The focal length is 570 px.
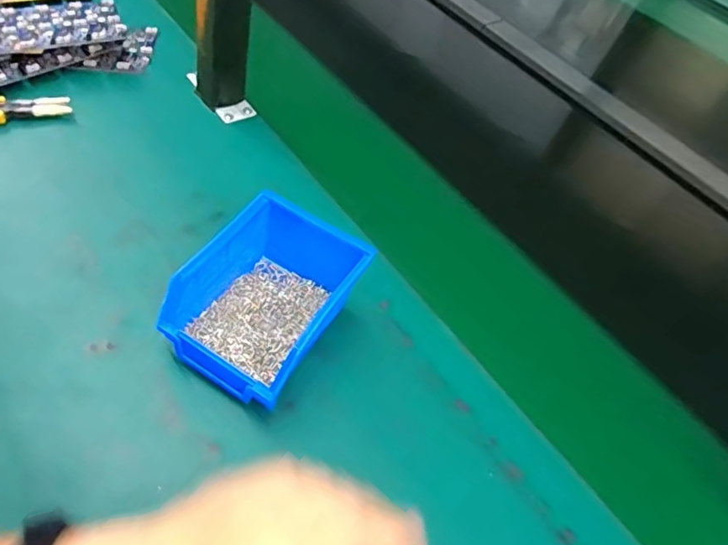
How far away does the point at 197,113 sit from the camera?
607 mm

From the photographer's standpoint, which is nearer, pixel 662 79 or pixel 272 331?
pixel 272 331

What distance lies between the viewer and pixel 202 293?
1.396 ft

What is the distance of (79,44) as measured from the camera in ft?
1.961

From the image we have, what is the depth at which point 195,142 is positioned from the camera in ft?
1.912

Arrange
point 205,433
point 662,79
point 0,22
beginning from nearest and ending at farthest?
point 205,433 < point 0,22 < point 662,79

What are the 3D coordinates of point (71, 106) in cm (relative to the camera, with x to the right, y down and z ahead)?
(-31.6, -17.8, 57.2)

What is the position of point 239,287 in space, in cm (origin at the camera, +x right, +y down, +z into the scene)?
(-10.7, 1.3, 46.5)

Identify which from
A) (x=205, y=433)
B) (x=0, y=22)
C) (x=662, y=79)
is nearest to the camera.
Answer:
(x=205, y=433)

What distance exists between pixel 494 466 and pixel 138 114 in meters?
0.486

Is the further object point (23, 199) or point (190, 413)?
point (23, 199)

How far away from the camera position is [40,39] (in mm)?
574

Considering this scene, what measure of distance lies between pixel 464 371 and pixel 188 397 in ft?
0.724

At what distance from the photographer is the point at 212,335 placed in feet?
1.385

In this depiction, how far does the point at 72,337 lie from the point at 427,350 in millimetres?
286

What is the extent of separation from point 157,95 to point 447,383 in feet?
1.439

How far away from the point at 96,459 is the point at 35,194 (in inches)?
10.38

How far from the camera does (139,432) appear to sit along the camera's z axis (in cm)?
38.8

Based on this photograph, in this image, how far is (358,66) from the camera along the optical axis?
2.343 feet

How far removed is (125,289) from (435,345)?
263 millimetres

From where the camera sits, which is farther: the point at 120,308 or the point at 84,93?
the point at 84,93

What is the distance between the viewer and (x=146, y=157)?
552 millimetres

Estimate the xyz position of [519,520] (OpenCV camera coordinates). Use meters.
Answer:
(0.103, 0.173, 0.411)
